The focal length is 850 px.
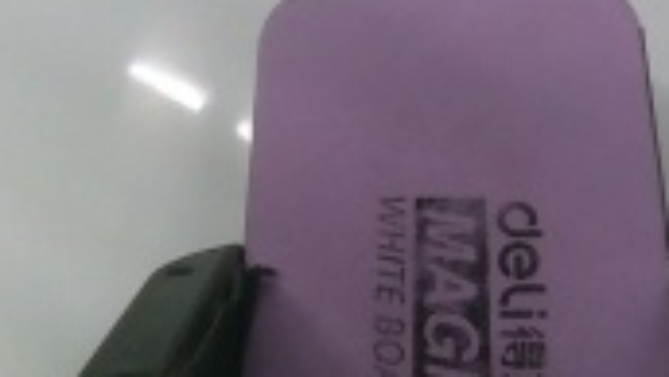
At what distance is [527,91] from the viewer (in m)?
0.093

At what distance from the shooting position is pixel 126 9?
0.513 feet

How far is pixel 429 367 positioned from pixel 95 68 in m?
0.094

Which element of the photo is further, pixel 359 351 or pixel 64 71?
pixel 64 71

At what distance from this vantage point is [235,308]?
0.278 feet

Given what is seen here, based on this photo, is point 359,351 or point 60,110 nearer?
point 359,351

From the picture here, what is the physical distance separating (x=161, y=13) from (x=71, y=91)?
0.83 inches

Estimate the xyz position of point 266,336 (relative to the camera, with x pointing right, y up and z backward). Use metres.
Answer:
(-0.007, -0.015, -0.086)

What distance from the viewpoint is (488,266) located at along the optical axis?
86 mm

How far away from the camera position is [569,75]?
9.3cm

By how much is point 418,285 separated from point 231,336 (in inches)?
0.77

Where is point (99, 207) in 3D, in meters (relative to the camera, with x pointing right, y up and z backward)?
(-0.038, -0.003, -0.139)

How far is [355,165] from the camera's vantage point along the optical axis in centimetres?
9.2

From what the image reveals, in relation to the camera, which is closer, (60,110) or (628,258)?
(628,258)

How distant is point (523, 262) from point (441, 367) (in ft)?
0.045

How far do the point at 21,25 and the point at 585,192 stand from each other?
0.111 m

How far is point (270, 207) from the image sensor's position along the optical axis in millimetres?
92

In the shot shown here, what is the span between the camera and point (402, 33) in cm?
9.8

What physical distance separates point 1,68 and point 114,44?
2.0cm

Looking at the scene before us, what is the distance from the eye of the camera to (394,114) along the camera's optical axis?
0.308 ft

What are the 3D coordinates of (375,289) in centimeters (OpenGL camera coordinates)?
(0.4, -1.0, -8.6)
